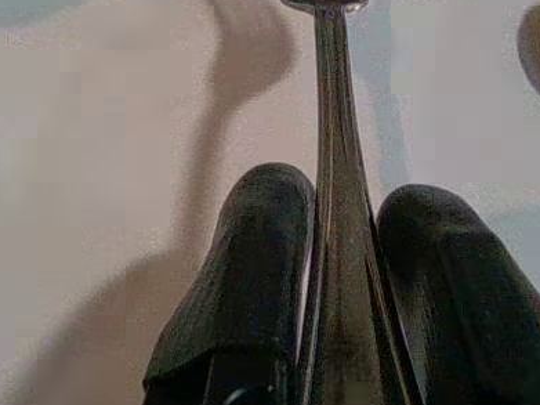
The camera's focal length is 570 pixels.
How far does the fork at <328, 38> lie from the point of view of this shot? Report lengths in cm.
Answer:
Approx. 13.9 centimeters
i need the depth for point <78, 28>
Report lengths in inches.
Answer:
Approx. 6.8 inches
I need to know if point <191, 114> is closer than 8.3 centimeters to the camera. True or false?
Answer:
False
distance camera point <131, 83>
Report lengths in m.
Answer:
Approx. 0.159 meters
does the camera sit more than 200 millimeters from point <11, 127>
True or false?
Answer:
False
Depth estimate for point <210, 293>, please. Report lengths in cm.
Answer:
Approx. 6.9 centimeters
